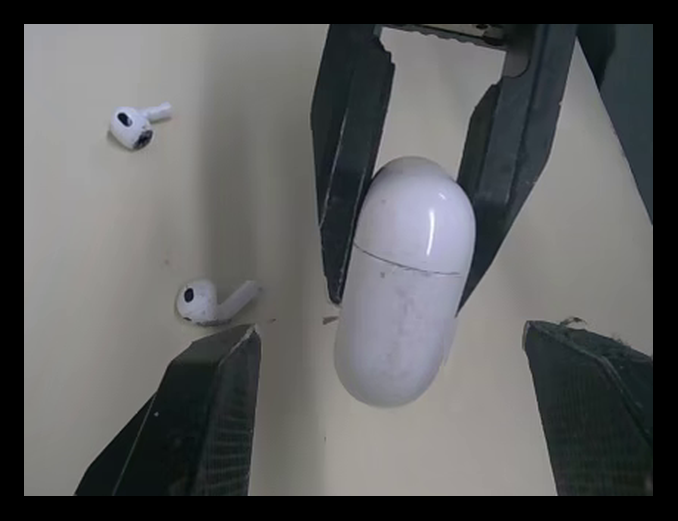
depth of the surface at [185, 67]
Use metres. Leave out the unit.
0.292

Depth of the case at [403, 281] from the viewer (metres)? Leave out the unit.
0.088

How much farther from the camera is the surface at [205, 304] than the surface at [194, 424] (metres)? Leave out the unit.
0.146

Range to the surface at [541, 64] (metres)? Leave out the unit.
0.119

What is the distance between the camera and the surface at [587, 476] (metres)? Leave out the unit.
0.076

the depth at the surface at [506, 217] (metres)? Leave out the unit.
0.114

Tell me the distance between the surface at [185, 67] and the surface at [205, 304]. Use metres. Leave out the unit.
0.138

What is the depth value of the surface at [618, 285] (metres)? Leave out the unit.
0.271

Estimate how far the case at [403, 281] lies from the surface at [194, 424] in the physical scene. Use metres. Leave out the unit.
0.037

